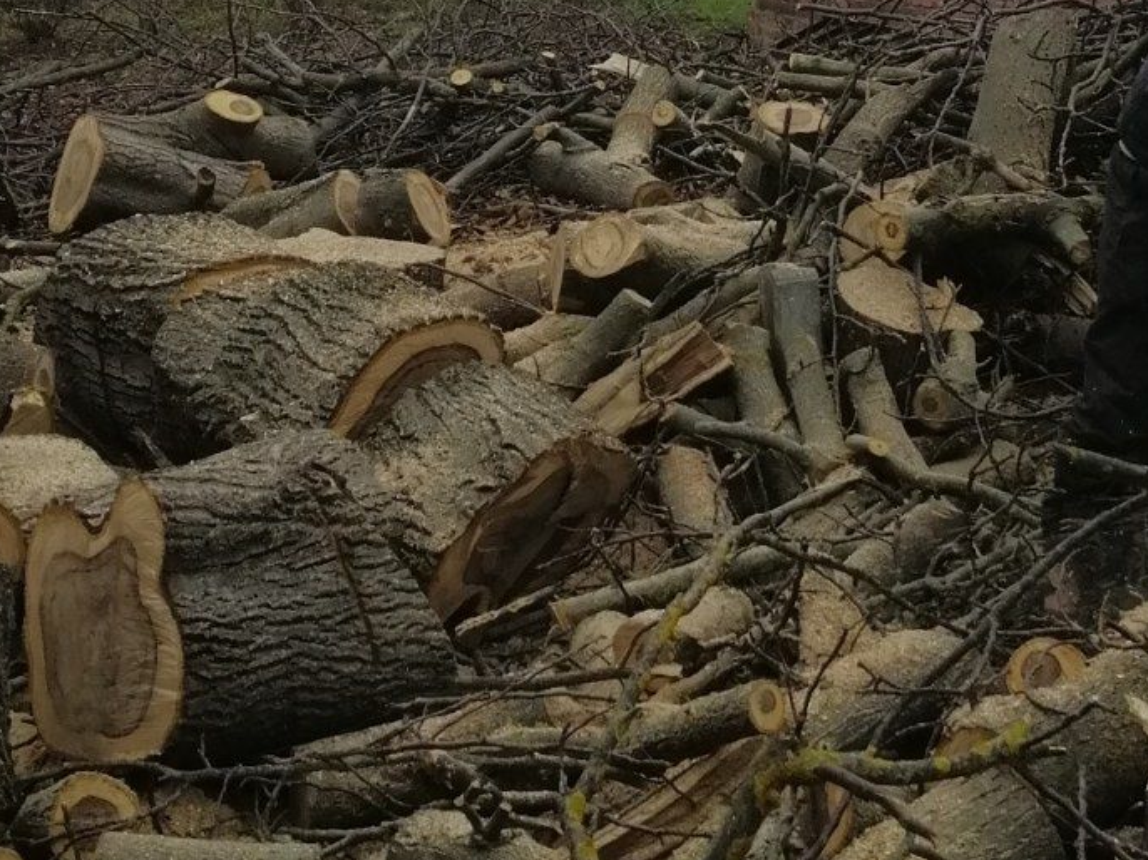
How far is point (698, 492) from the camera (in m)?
5.234
